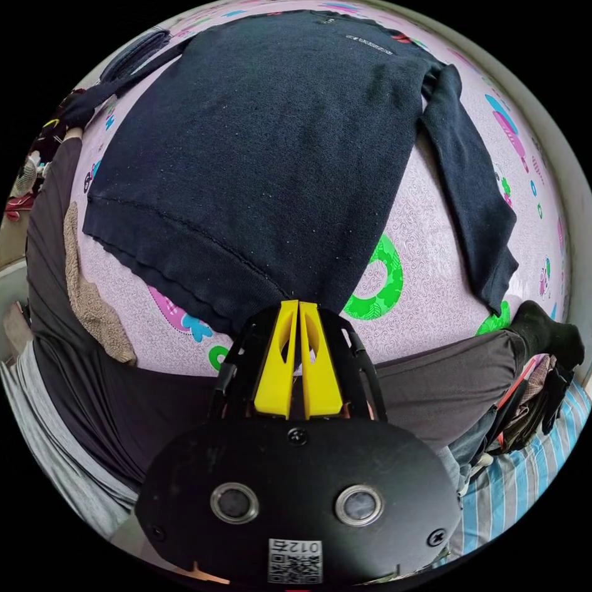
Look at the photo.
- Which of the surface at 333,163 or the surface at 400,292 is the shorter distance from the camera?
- The surface at 333,163
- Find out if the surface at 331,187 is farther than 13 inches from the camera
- No
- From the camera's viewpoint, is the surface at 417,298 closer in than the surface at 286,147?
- No
